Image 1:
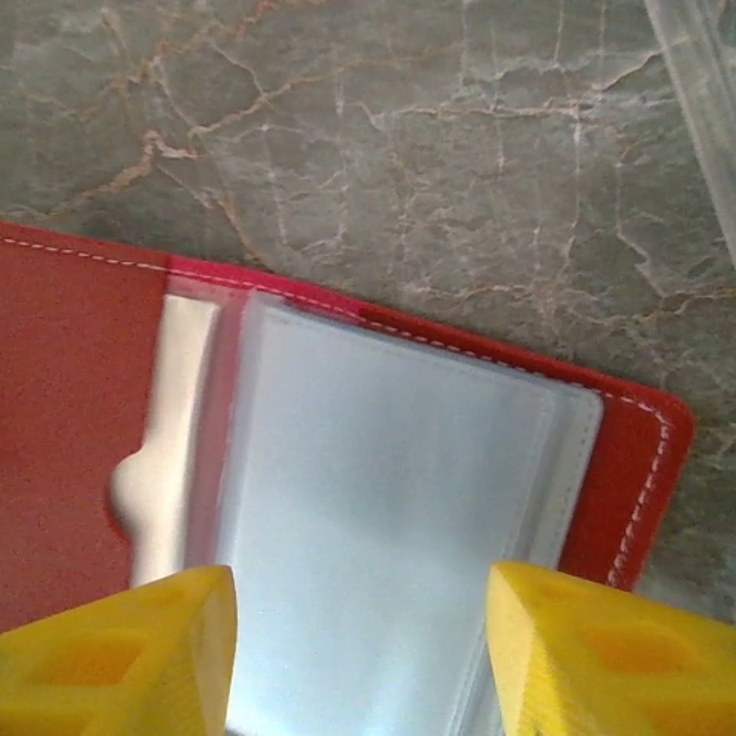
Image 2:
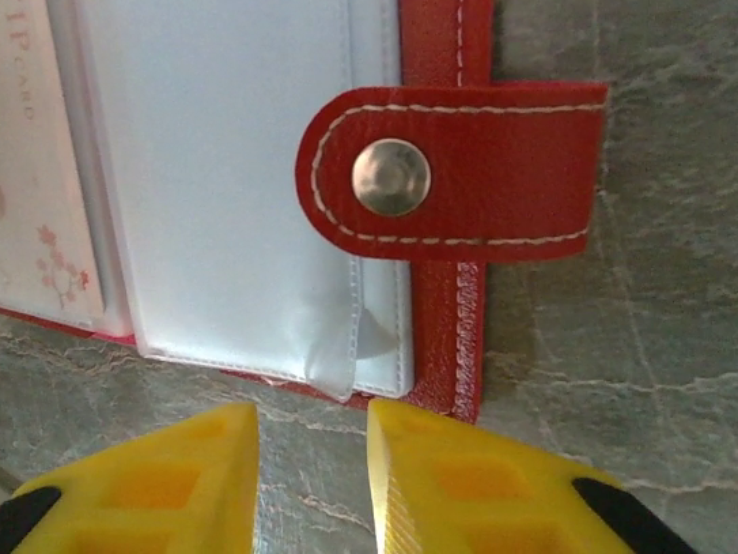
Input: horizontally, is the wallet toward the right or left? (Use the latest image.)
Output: Left.
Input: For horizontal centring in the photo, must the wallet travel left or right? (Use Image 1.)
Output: Right.
